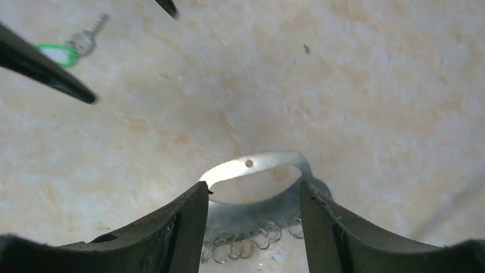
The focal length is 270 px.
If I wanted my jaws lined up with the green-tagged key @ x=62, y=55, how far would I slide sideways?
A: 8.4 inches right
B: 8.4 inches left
B

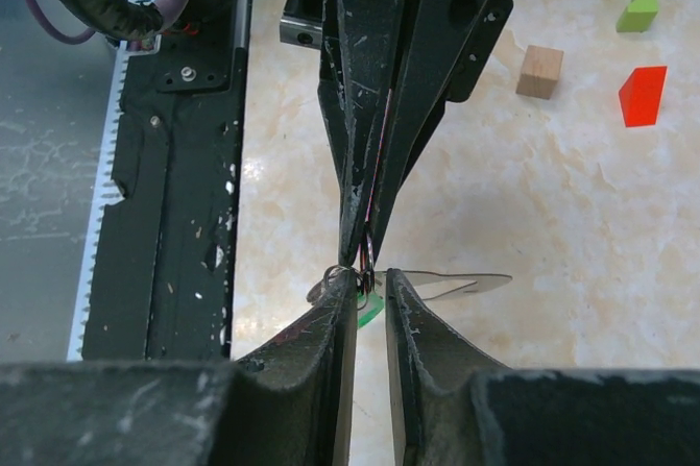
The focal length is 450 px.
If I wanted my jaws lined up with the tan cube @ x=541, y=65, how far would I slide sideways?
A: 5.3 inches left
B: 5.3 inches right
B

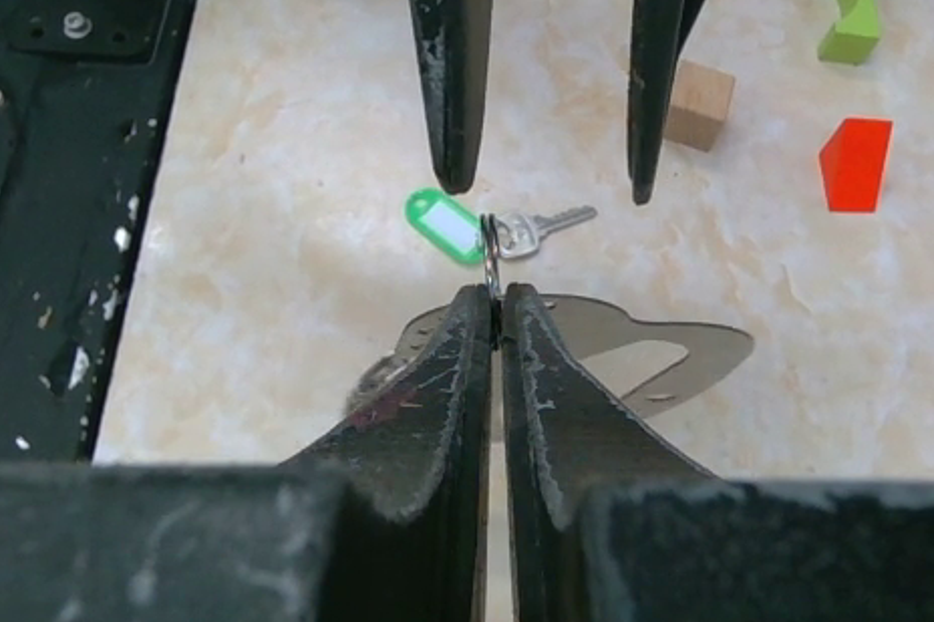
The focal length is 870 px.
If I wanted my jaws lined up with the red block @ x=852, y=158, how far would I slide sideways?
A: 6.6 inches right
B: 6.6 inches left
A

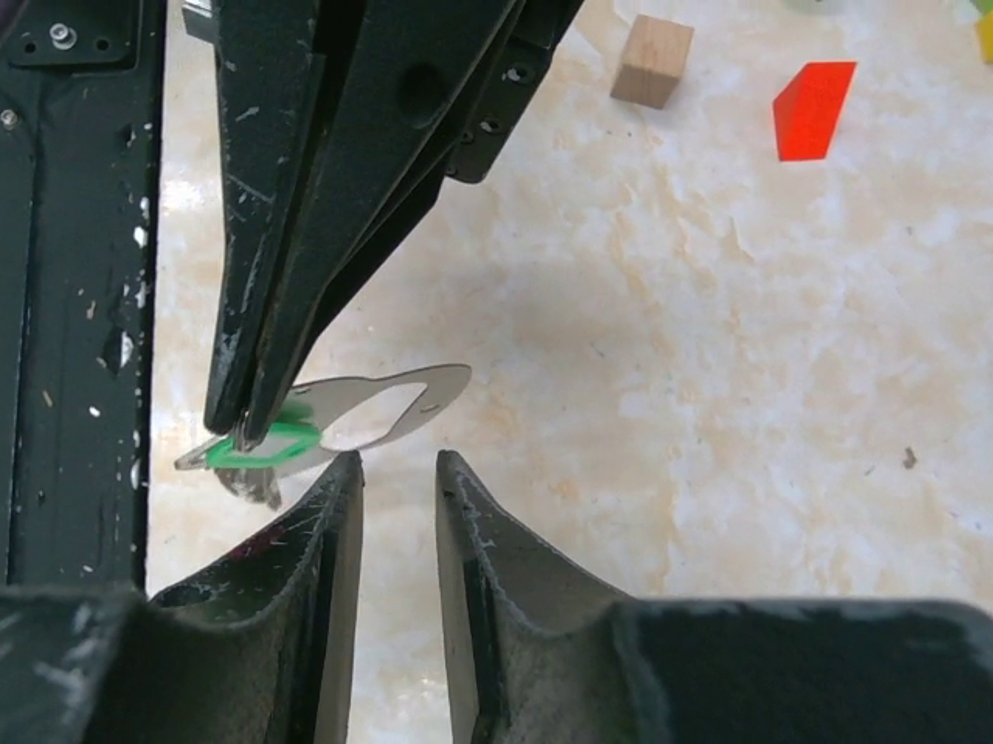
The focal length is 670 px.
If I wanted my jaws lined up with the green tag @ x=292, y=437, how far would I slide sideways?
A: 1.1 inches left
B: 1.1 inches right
A

